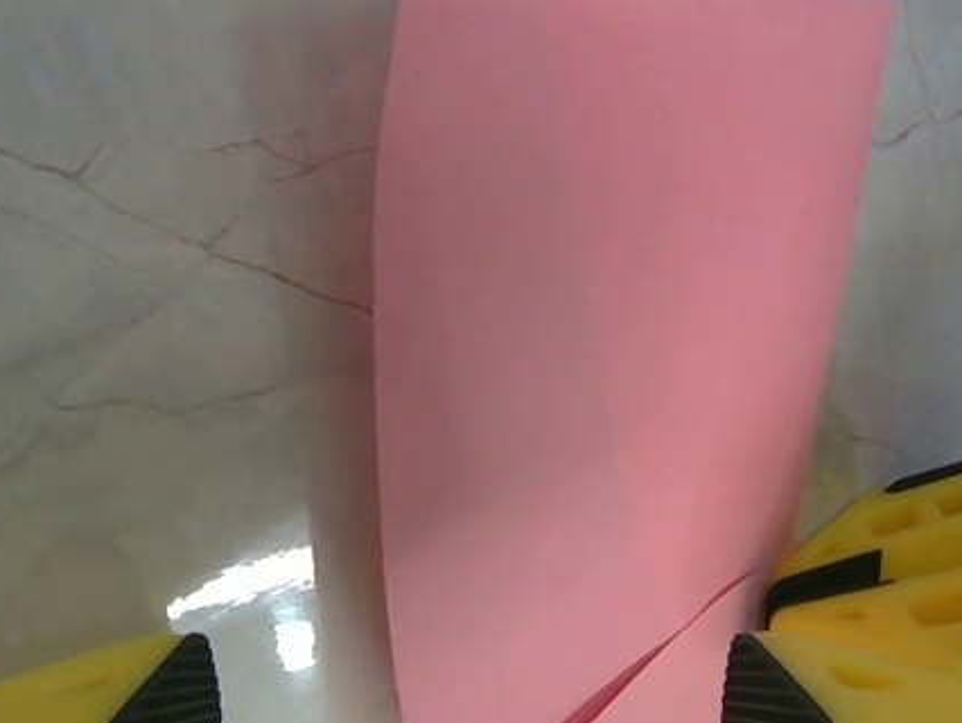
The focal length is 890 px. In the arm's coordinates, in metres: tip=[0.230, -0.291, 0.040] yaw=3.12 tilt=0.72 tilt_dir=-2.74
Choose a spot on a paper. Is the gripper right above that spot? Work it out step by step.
Paper: pixel (622, 161)
Where the gripper would land: (350, 599)
Error right in the picture ≈ 0.042 m
Error up in the picture ≈ 0.054 m
Picture right, in the arm's axes = (cos(yaw), sin(yaw)) = (cos(3.12), sin(3.12)) = (-1.000, 0.022)
Picture up, in the arm's axes = (-sin(yaw), cos(yaw)) = (-0.022, -1.000)
Move = error right × picture right + error up × picture up = 0.042 × (-1.000, 0.022) + 0.054 × (-0.022, -1.000) = (-0.043, -0.053) m
Target = tip + move = (0.230, -0.291) + (-0.043, -0.053) = (0.187, -0.344) m
Length of the move = √((-0.043)² + (-0.053)²) = 0.068 m
Lined up (within 0.02 m)? 0.068 ≥ 0.02, so no
